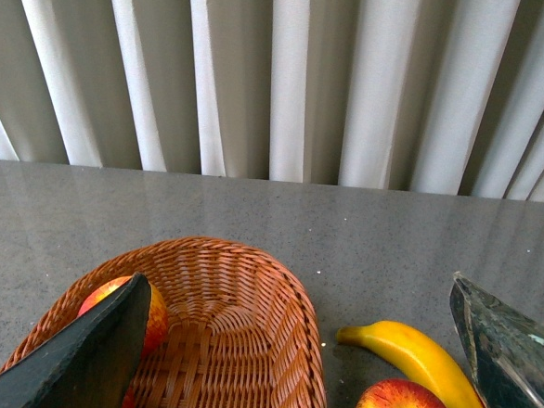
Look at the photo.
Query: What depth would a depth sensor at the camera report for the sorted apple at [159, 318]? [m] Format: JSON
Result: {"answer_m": 0.316}
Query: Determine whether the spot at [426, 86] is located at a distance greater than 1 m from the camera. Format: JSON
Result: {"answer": false}
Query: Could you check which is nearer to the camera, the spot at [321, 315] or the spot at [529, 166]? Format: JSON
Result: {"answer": "spot at [321, 315]"}
